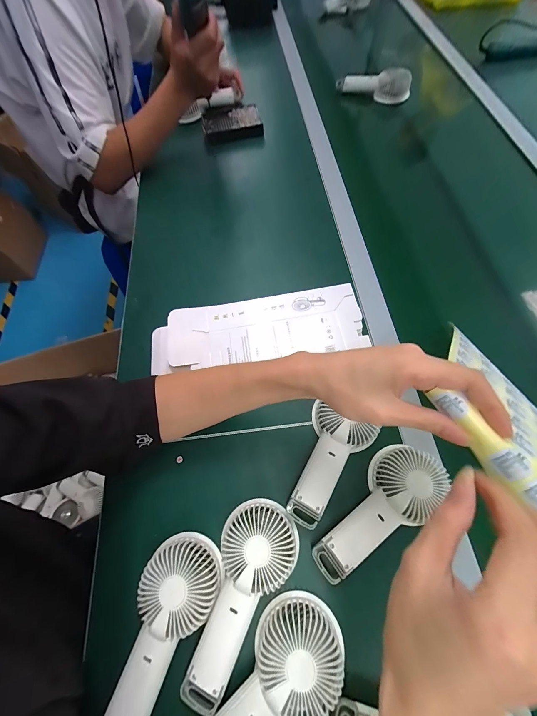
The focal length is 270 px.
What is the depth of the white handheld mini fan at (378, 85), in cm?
68.4
